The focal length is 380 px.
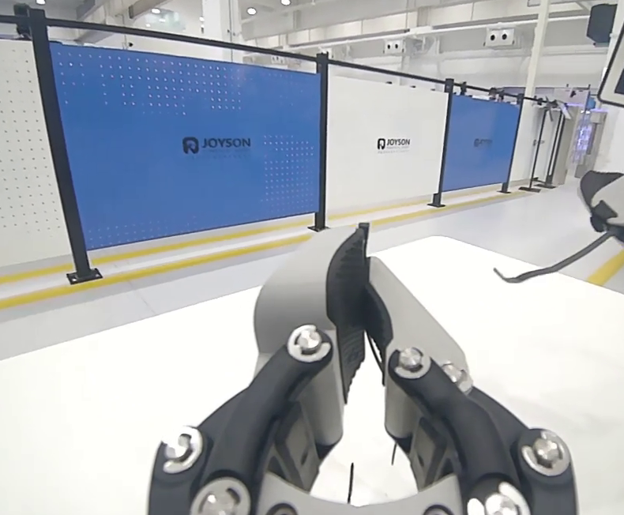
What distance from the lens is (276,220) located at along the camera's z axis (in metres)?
2.674

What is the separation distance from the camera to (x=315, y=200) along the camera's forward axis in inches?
103.30

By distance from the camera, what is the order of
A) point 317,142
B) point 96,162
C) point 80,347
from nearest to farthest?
point 80,347
point 96,162
point 317,142

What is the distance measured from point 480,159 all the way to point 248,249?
2497mm

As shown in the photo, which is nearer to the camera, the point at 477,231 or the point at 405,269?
the point at 405,269

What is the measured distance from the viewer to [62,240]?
74.31 inches

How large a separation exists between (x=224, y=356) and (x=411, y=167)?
2975 millimetres

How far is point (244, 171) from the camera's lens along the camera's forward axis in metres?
2.255

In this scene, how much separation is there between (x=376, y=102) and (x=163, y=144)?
1.499 m

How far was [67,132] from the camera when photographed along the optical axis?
1737mm

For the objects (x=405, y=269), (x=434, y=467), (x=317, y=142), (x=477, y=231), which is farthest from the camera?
(x=477, y=231)

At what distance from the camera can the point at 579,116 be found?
3.789 meters

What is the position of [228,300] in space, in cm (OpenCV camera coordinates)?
(-10.9, 5.7, 51.7)

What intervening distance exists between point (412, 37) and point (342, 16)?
1.105 metres

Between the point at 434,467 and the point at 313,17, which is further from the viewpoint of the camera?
the point at 313,17

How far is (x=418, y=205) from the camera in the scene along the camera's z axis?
3.377 metres

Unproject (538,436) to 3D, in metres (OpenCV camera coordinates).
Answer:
(0.044, 0.035, 0.068)

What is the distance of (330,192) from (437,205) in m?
1.241

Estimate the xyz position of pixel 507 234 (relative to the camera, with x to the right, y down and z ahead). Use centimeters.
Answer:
(143.5, -16.7, 263.7)

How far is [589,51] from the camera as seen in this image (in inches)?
167.67

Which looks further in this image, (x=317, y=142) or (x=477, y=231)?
(x=477, y=231)

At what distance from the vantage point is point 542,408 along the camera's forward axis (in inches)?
12.46

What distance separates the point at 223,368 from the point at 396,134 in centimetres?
281.9
